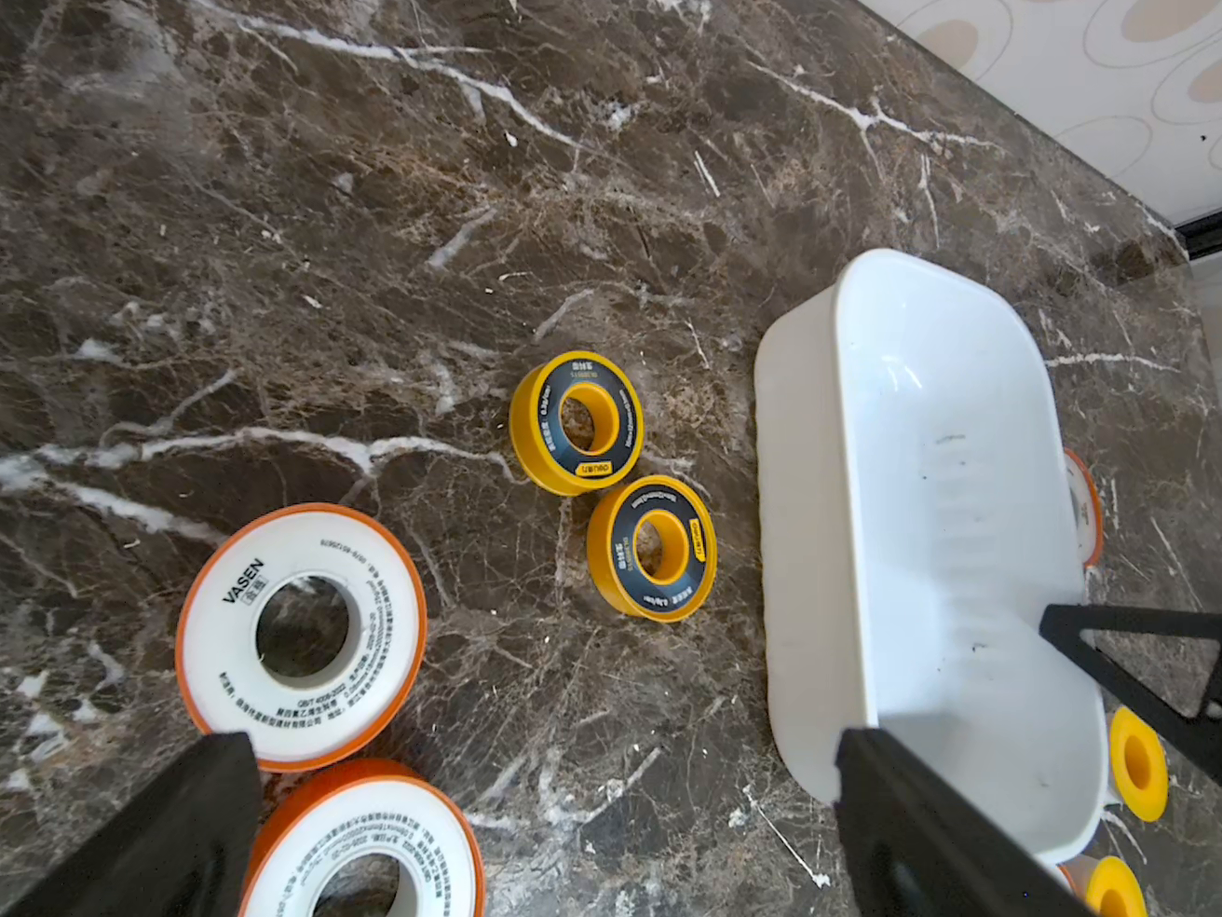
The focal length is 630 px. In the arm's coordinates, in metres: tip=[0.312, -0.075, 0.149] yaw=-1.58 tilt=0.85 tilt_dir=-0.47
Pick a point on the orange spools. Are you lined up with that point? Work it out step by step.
Orange spools: at (302, 633)
Spot straight below the gripper: (370, 671)
Offset right in the picture ~ -0.018 m
Offset up in the picture ~ 0.011 m
Picture right, in the arm's axes = (cos(yaw), sin(yaw)) = (cos(-1.58), sin(-1.58)) = (-0.009, -1.000)
Picture up, in the arm's axes = (-sin(yaw), cos(yaw)) = (1.000, -0.009)
Move = offset right * picture right + offset up * picture up = -0.018 * (-0.009, -1.000) + 0.011 * (1.000, -0.009) = (0.011, 0.018) m
Target = tip + move = (0.312, -0.075) + (0.011, 0.018) = (0.323, -0.057) m
Length of the move = sqrt(0.011**2 + 0.018**2) = 0.021 m
Lined up (within 0.02 m)? 0.021 >= 0.02, so no
